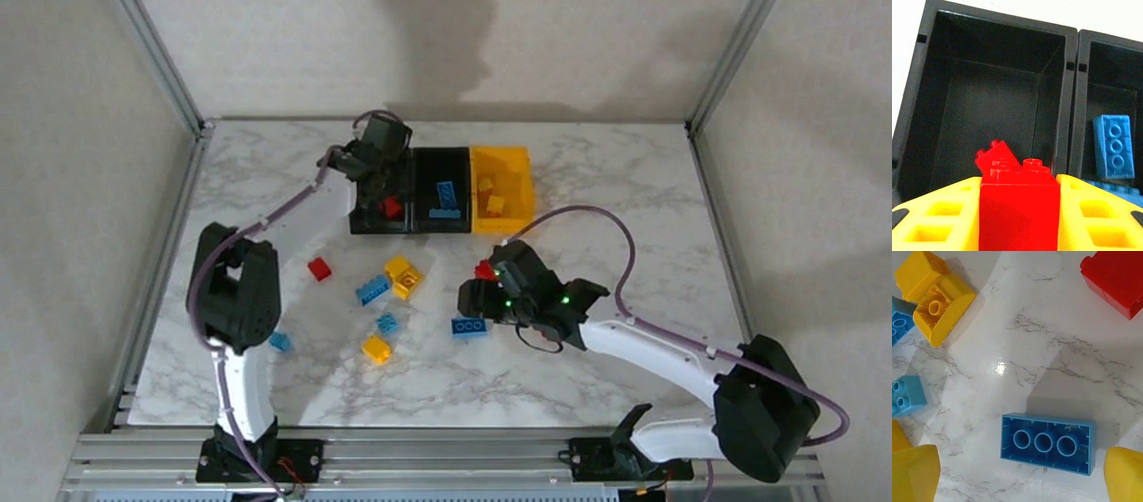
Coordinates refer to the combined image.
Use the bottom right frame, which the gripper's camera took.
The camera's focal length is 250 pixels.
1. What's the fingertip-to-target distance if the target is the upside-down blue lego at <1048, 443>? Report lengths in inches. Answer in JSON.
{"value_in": 3.3}
